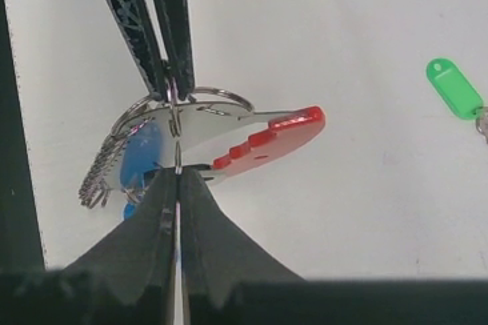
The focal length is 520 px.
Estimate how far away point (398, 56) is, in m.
0.36
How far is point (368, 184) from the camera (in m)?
0.34
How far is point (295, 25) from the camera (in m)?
0.37
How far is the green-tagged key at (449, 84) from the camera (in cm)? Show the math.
Actual size ≈ 4.7 cm
Endpoints: (432, 62), (476, 117)
Apparent size = √((476 - 432)² + (117 - 62)²) = 70 px
Distance = focal length × actual size / apparent size = 520 × 4.7 / 70 = 34.9 cm
